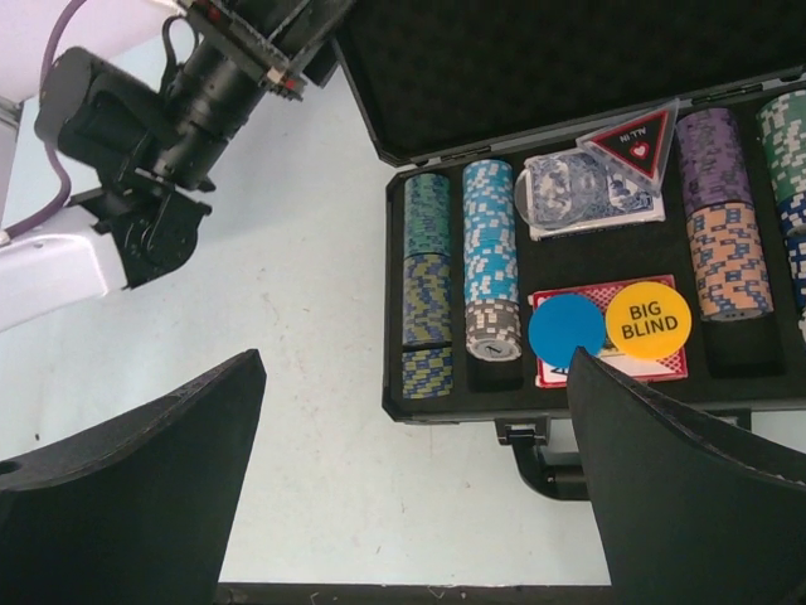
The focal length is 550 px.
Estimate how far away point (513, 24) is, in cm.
41.0
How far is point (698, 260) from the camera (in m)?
0.34
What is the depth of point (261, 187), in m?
0.60
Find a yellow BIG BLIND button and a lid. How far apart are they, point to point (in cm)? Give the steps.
Yellow BIG BLIND button: pixel (649, 315), depth ≈ 33.8 cm
Lid: pixel (475, 72), depth ≈ 43.0 cm
Gap across the image ≈ 21.5 cm
Depth gap = 43.0 − 33.8 = 9.2 cm
Total distance = √(gap across the image² + depth gap²) = √(21.5² + 9.2²) = 23.4 cm
